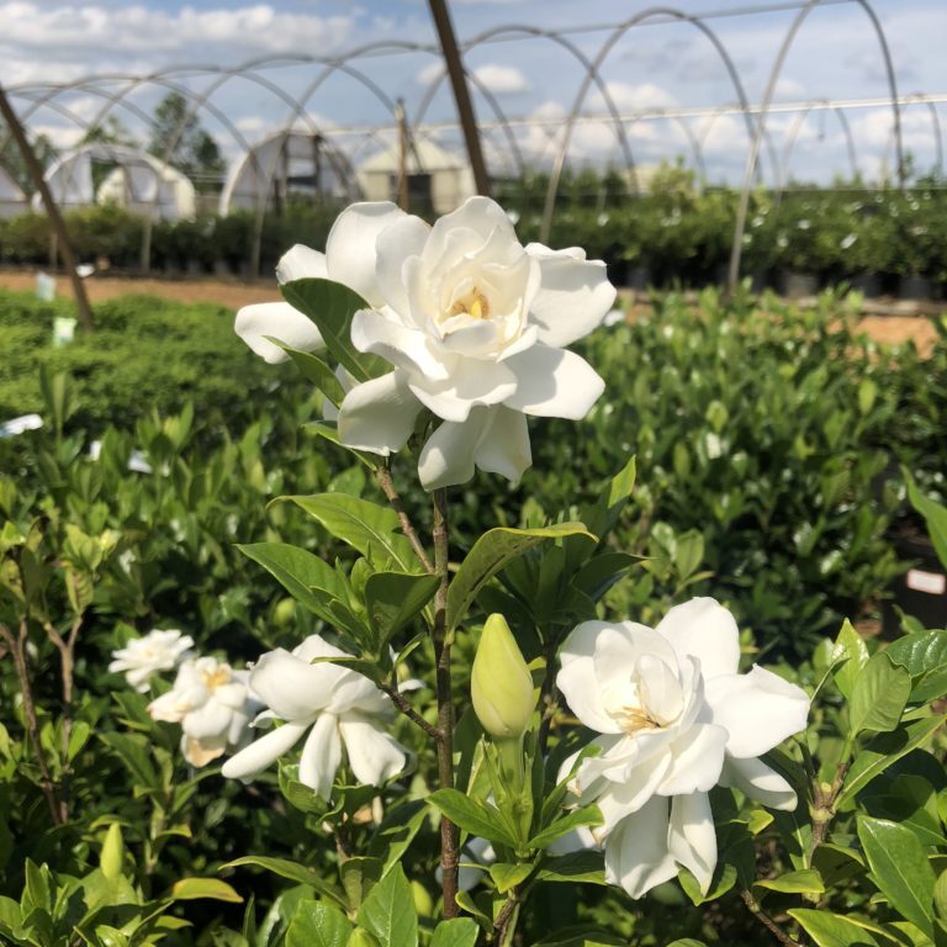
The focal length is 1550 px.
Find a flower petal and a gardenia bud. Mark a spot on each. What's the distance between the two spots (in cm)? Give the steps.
Flower petal: at (693, 836), depth ~ 59.6 cm
Gardenia bud: at (501, 682), depth ~ 60.8 cm
Offset in the image plane ~ 9.4 cm
Depth offset = 60.8 - 59.6 = 1.2 cm
Total distance = sqrt(offset in the image plane**2 + depth offset**2) = sqrt(9.4**2 + 1.2**2) = 9.5 cm
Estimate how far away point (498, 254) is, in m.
0.586
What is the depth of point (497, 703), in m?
0.610
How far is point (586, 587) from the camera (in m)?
0.702
